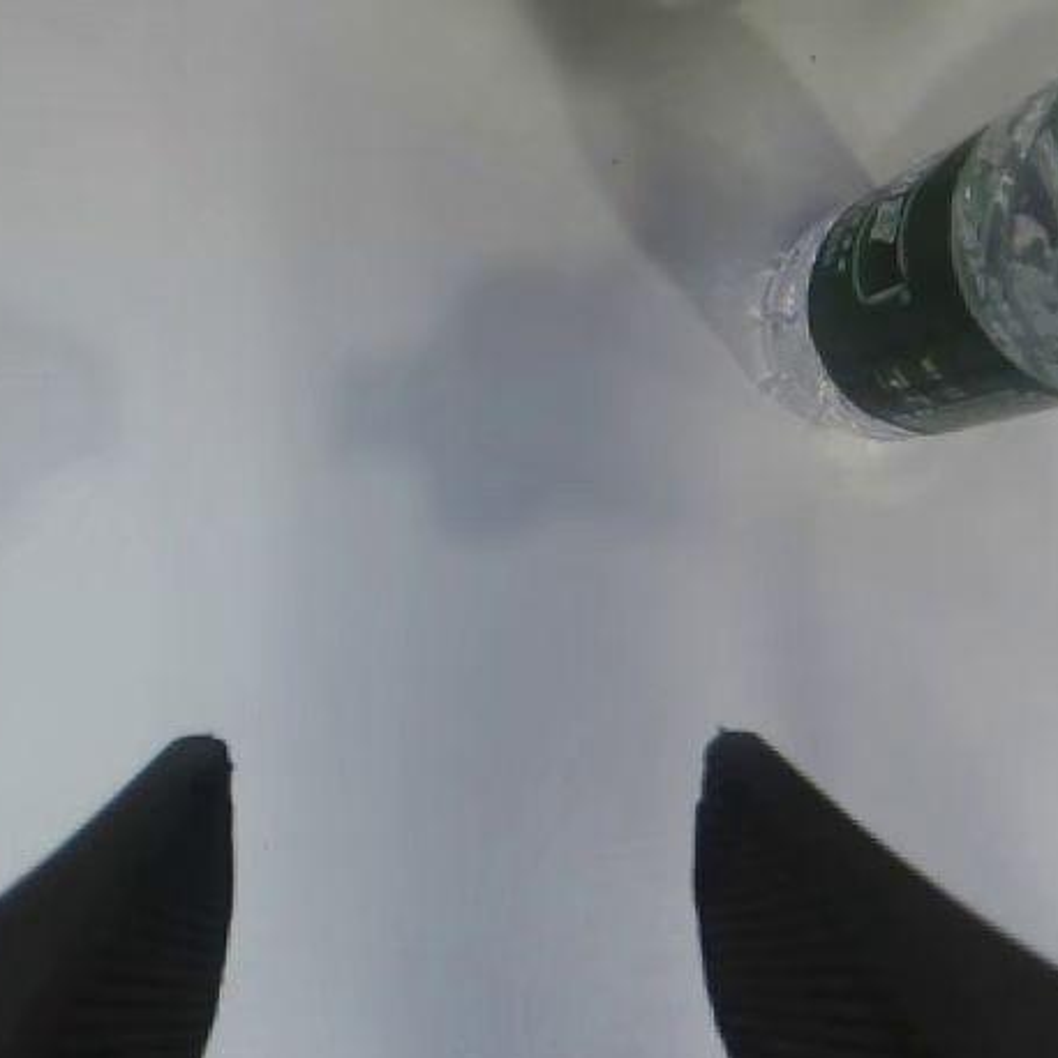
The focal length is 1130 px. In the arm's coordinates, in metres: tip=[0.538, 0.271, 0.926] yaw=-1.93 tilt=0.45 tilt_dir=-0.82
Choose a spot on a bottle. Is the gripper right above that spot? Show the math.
Bottle: pixel (1008, 282)
Going straight down, the gripper lands at: (330, 678)
Offset right in the picture ≈ 0.104 m
Offset up in the picture ≈ 0.074 m
Picture right, in the arm's axes = (cos(yaw), sin(yaw)) = (cos(-1.93), sin(-1.93)) = (-0.352, -0.936)
Picture up, in the arm's axes = (-sin(yaw), cos(yaw)) = (0.936, -0.352)
Move = offset right · picture right + offset up · picture up = 0.104 · (-0.352, -0.936) + 0.074 · (0.936, -0.352) = (0.033, -0.123) m
New position = tip + move = (0.538, 0.271) + (0.033, -0.123) = (0.571, 0.148) m
Length of the move = √(0.033² + (-0.123)²) = 0.127 m
Lined up (within 0.02 m)? 0.127 ≥ 0.02, so no
